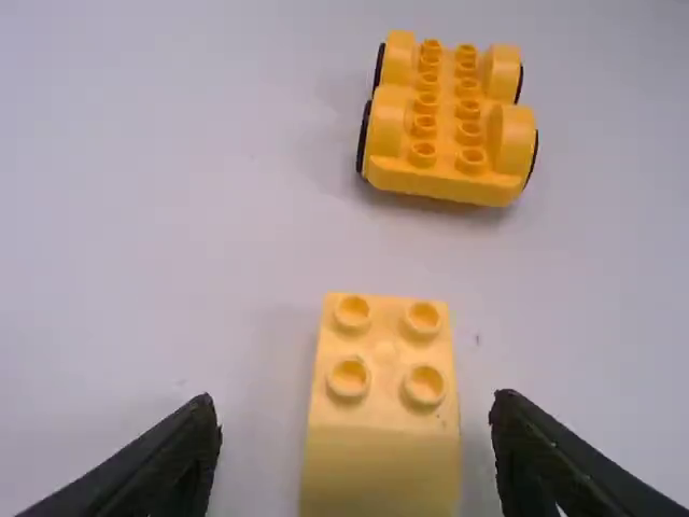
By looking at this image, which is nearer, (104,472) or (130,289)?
(104,472)

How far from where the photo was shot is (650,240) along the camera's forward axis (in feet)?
0.51

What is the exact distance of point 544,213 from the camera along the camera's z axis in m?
0.16

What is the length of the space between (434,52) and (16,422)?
7.26 inches

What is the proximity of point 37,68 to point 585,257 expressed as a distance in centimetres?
25.2

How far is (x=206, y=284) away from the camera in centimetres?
12.7

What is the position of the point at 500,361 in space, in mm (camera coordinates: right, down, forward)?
(41, 28, 118)

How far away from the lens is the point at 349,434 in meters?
0.08

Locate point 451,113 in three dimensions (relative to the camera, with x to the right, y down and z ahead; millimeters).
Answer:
(36, -55, 155)

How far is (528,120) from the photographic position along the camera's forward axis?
0.14 m

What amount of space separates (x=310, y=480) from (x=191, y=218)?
10.0cm

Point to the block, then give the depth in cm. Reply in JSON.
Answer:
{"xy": [387, 349], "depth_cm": 8.7}

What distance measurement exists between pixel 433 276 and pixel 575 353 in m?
0.05

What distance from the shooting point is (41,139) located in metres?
0.16

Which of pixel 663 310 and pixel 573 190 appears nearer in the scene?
pixel 663 310

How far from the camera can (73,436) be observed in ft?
0.32

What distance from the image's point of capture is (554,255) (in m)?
0.15

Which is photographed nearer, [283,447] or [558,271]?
[283,447]
